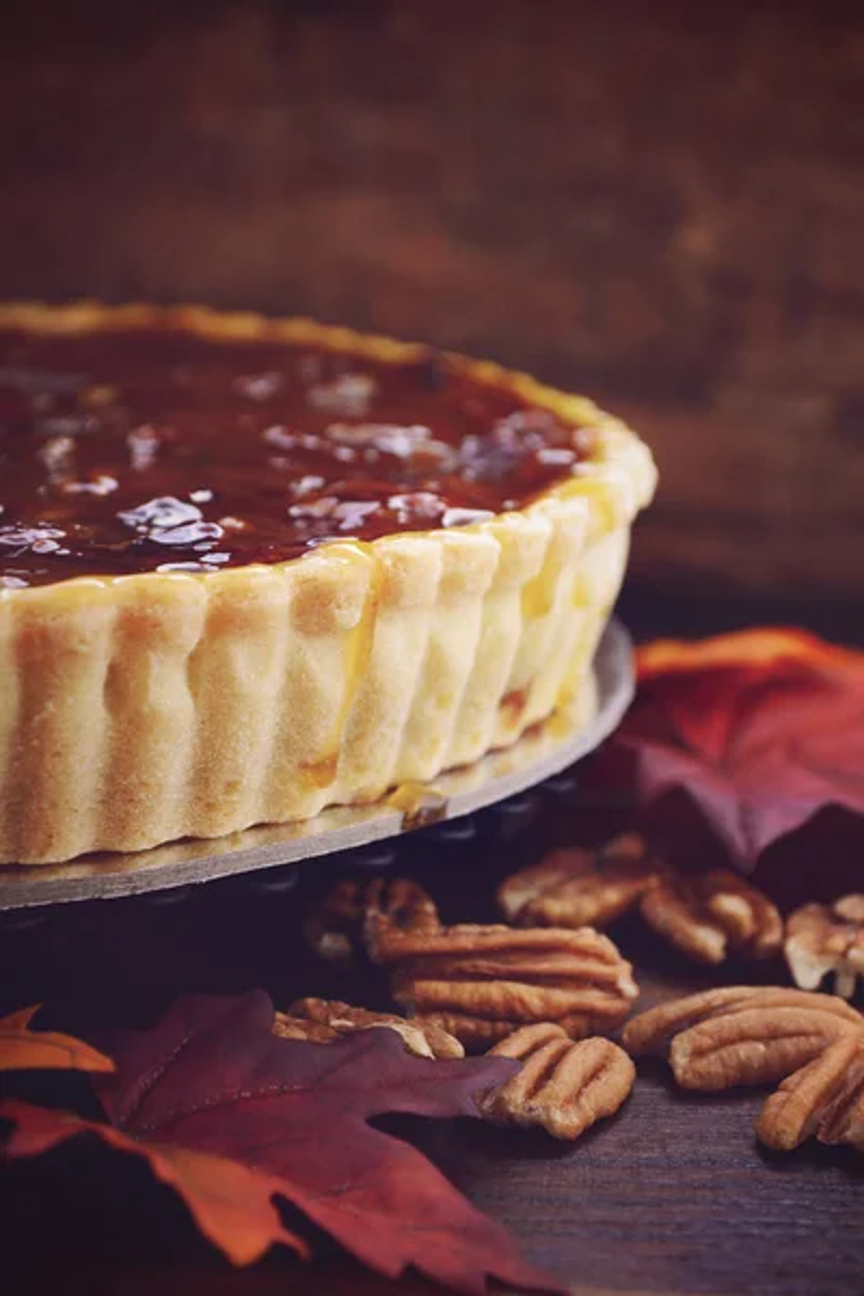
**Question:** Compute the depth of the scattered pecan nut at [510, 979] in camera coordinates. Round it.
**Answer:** 35 cm

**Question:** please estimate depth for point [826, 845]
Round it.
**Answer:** 38 cm

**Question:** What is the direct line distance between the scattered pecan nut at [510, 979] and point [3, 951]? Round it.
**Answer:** 7 cm

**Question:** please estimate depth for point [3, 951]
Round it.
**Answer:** 34 cm

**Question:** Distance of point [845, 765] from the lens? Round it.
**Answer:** 40 cm

